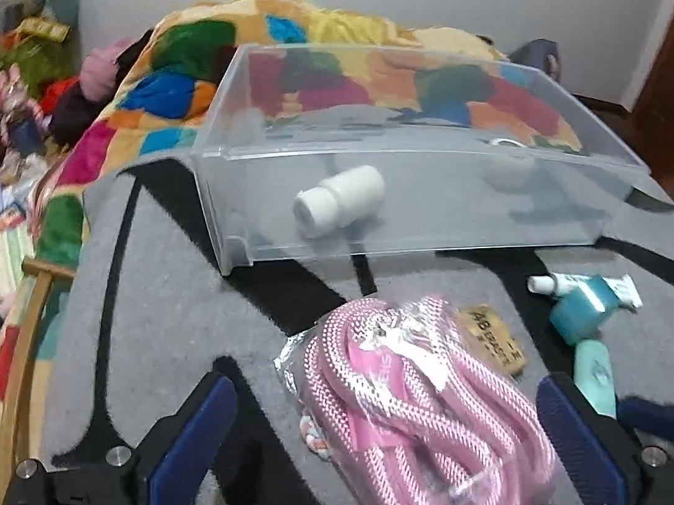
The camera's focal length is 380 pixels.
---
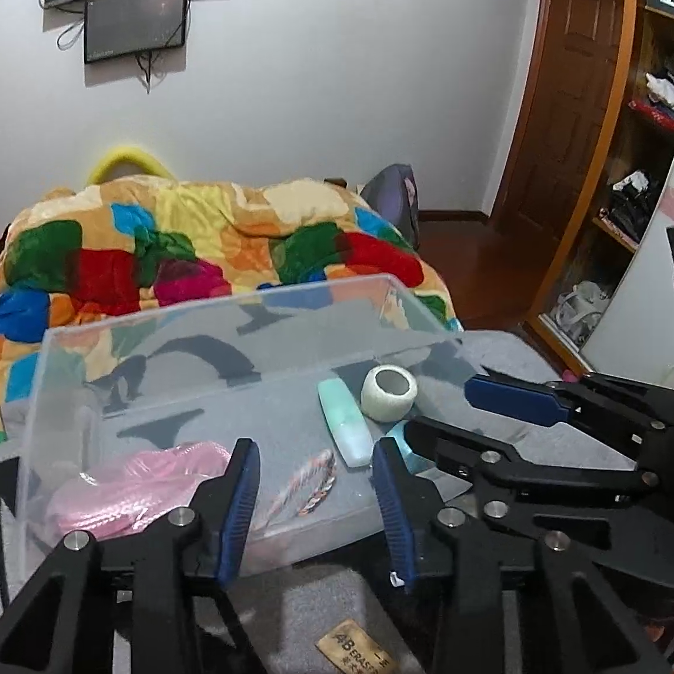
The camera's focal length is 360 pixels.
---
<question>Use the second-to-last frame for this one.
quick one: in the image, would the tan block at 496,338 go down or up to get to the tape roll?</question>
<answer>up</answer>
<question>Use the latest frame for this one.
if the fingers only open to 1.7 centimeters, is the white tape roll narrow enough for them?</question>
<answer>No</answer>
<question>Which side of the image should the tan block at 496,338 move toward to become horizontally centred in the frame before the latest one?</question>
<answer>left</answer>
